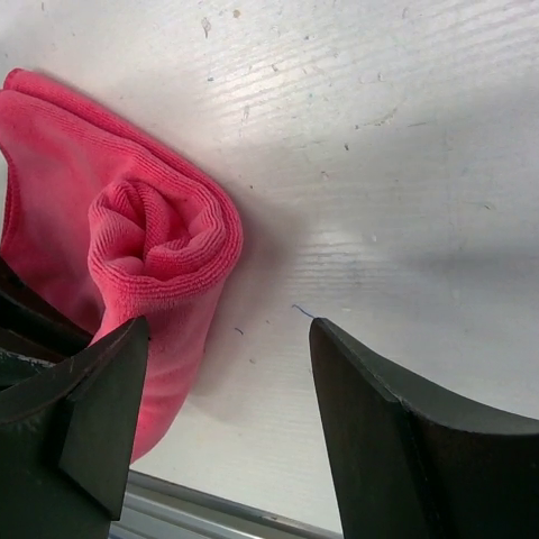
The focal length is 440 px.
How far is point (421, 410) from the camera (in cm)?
7.3
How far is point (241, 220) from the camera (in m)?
0.20
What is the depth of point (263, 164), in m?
0.19
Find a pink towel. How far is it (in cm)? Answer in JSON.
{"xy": [119, 230], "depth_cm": 19.3}
